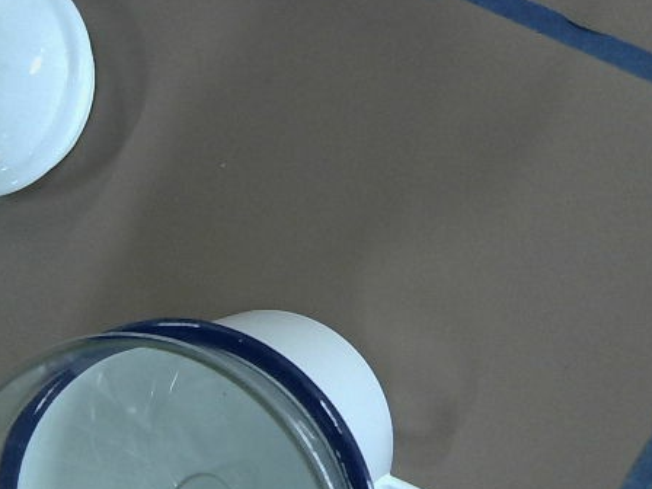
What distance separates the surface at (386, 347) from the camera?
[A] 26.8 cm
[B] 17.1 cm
[A]

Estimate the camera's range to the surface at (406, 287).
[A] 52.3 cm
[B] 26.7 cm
[B]

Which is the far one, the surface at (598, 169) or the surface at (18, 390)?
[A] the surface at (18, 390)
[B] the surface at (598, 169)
[B]

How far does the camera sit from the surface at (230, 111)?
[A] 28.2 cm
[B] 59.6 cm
[A]

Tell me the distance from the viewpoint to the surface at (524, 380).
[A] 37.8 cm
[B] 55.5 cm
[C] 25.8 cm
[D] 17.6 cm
[C]

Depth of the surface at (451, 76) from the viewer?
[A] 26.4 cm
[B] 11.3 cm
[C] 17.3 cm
[A]

